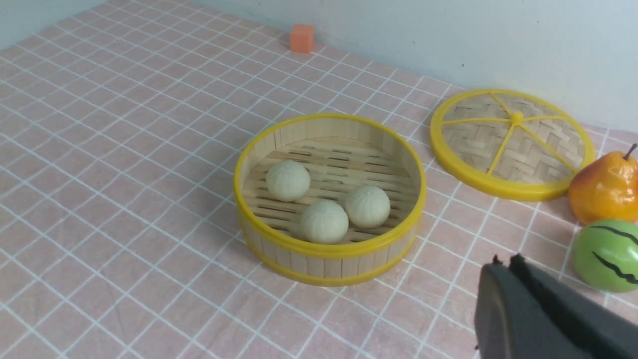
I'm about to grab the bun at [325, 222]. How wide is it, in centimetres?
5.1 centimetres

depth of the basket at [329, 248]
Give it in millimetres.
445 millimetres

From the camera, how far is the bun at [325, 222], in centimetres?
46.1 centimetres

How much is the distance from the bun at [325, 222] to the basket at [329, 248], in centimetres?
2.9 centimetres

